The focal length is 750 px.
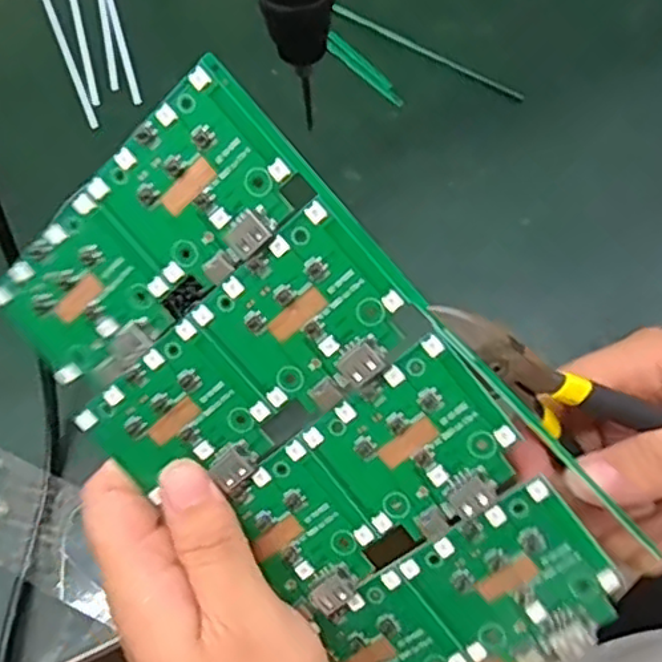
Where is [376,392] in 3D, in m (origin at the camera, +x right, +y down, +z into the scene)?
(0.015, 0.020, 0.246)

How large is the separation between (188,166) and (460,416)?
0.392 ft

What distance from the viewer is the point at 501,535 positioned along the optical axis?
0.240 m

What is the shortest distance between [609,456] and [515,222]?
0.583 ft

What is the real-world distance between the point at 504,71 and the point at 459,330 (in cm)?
26.3

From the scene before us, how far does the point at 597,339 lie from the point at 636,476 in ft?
0.480

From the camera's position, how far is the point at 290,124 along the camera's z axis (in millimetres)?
423

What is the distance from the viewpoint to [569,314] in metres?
0.388

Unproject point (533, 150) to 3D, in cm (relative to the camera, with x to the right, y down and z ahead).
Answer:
(11.4, -10.1, 41.9)

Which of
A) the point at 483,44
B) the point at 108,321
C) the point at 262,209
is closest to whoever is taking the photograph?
the point at 262,209

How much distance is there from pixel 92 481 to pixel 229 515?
0.051 meters

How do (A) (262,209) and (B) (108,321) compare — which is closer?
(A) (262,209)

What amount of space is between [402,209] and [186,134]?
0.188m

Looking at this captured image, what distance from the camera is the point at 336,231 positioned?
0.777 feet

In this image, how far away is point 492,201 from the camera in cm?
40.7

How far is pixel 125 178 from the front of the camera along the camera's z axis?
249 millimetres

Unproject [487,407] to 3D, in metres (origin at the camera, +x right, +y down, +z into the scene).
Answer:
(0.050, 0.025, 0.239)

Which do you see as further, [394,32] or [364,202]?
[394,32]

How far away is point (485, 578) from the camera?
0.803 feet

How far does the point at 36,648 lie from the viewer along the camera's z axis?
32.6 centimetres

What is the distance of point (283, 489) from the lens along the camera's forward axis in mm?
259

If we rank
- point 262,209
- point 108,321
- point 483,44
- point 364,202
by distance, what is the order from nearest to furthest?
point 262,209 → point 108,321 → point 364,202 → point 483,44

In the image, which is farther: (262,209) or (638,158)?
(638,158)
